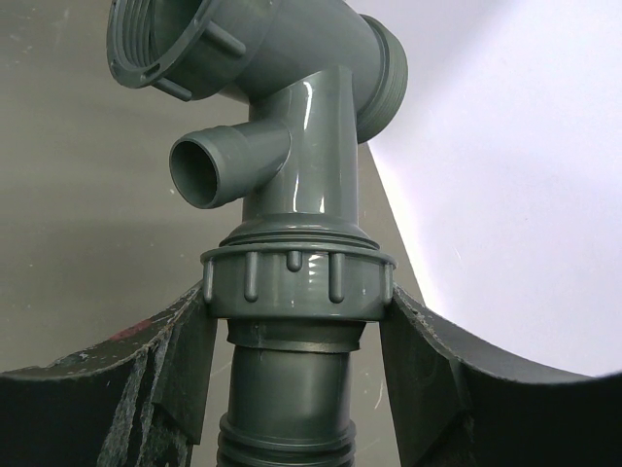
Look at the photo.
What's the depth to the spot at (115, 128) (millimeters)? I'd estimate 337mm.
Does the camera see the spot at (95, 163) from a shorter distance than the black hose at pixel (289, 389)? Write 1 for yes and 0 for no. 0
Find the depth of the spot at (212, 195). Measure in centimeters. The depth is 12.3cm.
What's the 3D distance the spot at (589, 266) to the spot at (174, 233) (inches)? My estimate is 21.4in.
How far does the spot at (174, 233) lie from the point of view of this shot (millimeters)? Estimated at 343mm.
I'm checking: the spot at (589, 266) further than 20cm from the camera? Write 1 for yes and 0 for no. 1
